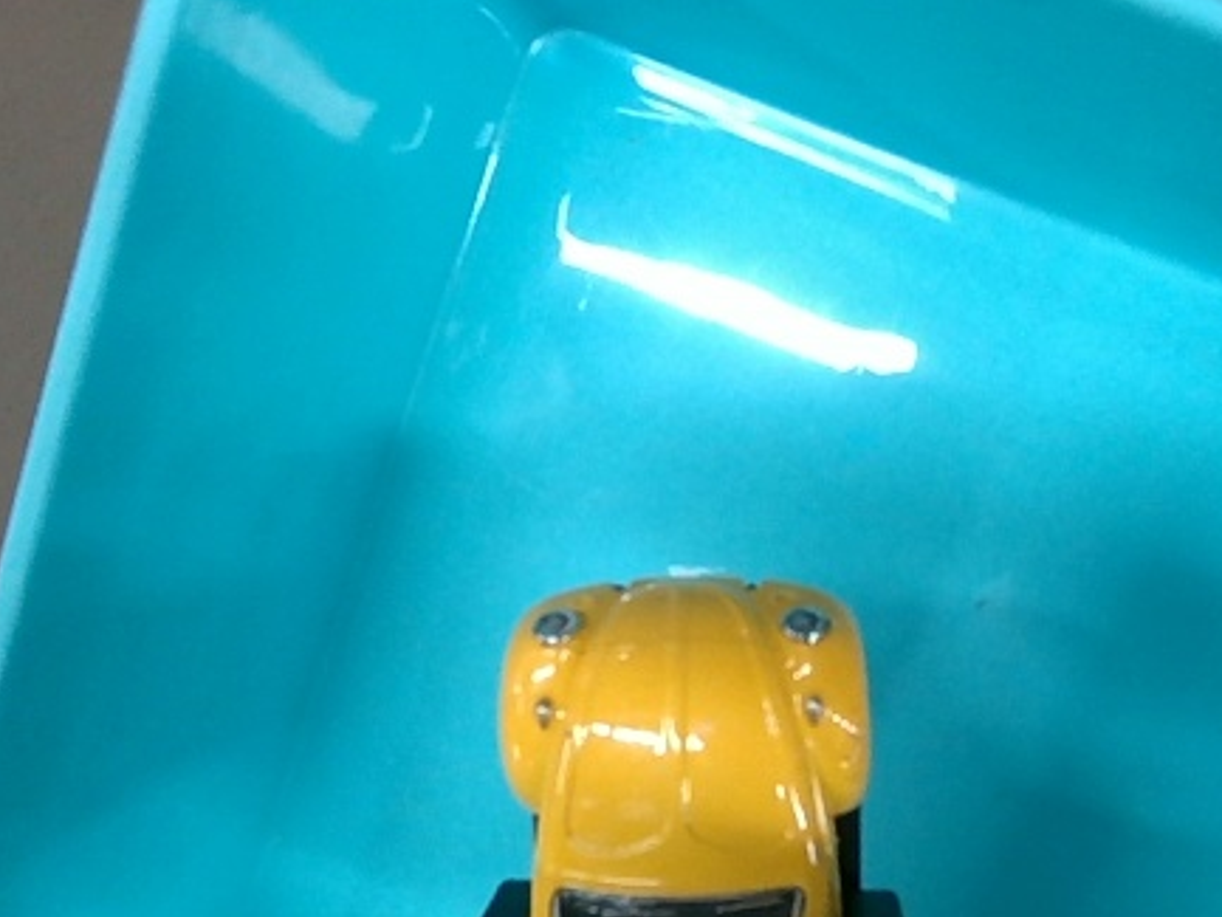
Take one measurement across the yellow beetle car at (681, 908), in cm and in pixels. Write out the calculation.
Actual size: about 3.8 cm
Endpoints: (534, 908), (842, 908)
Size in the image = 842 - 534 = 308 px
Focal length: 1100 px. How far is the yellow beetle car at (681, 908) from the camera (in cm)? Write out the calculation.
Depth = focal length * actual size / size in the image = 1100 * 3.8 / 308 = 13.6 cm
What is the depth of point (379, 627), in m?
0.252
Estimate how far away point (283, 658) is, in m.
0.235
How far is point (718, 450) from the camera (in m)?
0.241
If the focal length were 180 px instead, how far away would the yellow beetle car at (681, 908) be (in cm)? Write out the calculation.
Depth = focal length * actual size / size in the image = 180 * 3.8 / 308 = 2.2 cm
